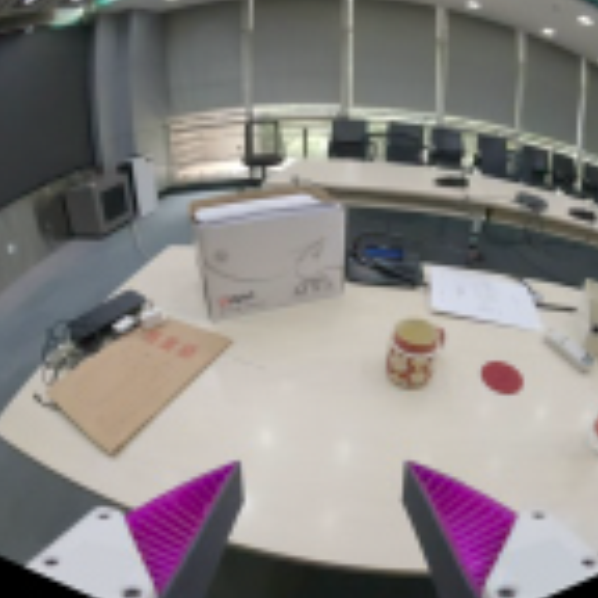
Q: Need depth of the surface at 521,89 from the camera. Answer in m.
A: 4.10 m.
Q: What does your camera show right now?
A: Your gripper is over a pale table in a meeting room, with a patterned mug, a white carton, a brown envelope and some electronics on it.
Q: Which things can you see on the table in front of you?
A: A white carton, a brown envelope, a black device with cables, a lidded mug, a red disc and white papers.
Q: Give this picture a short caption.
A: Cluttered table in a conference room
